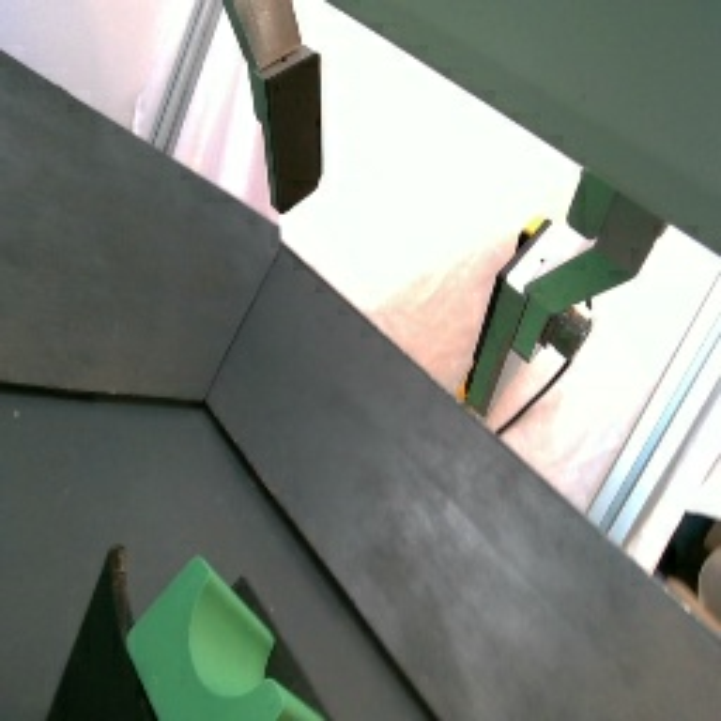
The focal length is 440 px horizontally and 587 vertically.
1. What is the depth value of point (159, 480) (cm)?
36.1 cm or so.
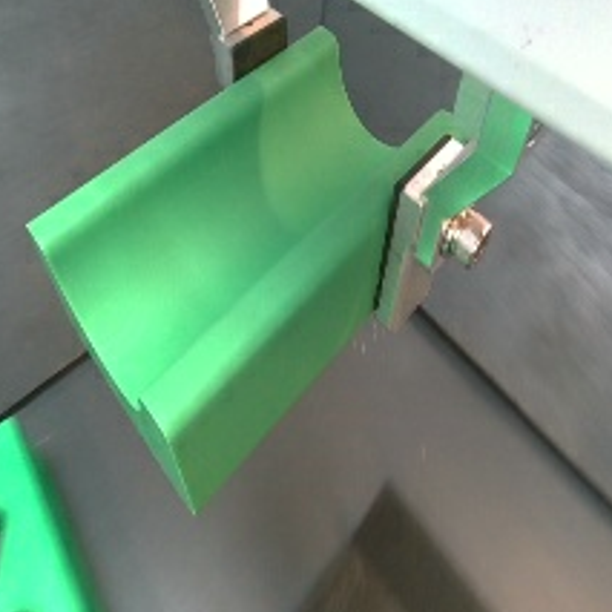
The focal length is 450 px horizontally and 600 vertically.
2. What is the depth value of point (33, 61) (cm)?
30.6 cm or so.
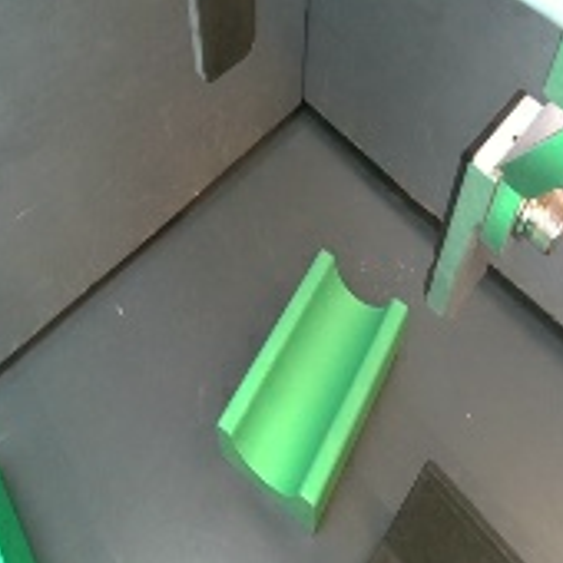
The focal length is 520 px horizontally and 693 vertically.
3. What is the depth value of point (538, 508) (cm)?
27.4 cm or so.
